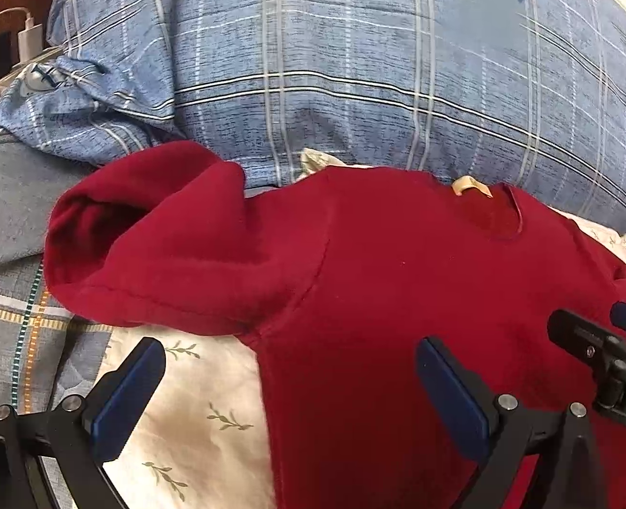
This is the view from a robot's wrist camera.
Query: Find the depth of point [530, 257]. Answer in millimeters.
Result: Estimated at 204 millimeters.
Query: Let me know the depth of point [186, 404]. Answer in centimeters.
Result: Depth: 12.6 centimeters.
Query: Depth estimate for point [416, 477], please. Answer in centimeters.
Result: Around 9.9 centimeters.
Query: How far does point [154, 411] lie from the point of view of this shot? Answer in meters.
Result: Close to 0.122 meters.
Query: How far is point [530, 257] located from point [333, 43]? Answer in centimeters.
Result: Looks like 26.0 centimeters.
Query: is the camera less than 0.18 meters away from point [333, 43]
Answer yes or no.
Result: No
